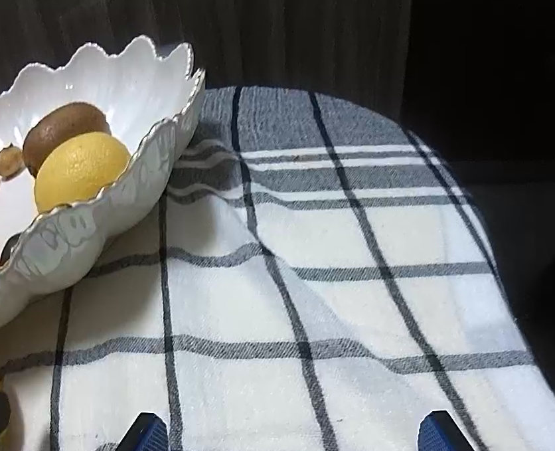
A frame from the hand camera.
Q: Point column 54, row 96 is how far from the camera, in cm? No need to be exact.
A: ~31 centimetres.
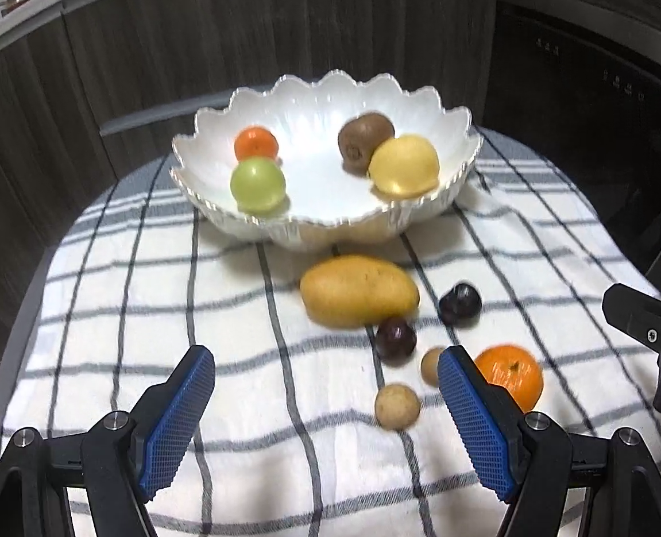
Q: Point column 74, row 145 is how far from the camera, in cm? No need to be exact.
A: ~69 centimetres.
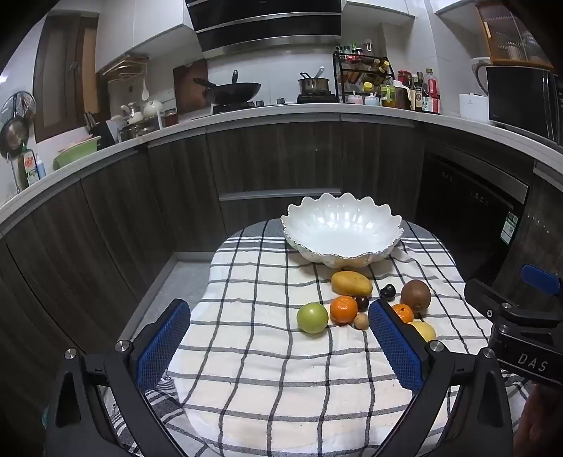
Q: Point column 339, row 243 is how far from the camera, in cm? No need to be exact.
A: ~51 centimetres.
